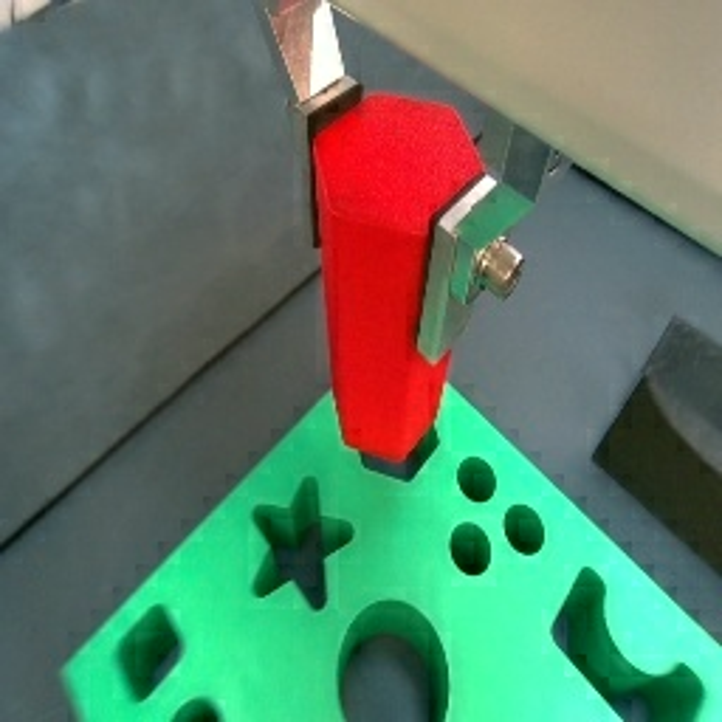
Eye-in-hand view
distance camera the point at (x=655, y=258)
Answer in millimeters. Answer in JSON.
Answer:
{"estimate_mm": 412}
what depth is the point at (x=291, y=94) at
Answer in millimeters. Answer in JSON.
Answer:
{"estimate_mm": 126}
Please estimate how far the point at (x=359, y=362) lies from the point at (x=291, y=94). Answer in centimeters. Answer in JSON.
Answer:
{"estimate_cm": 6.5}
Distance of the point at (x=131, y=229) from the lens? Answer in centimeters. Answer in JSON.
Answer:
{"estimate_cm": 31.6}
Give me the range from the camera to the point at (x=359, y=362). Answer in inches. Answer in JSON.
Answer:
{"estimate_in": 5.8}
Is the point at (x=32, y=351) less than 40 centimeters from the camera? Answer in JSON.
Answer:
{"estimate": true}
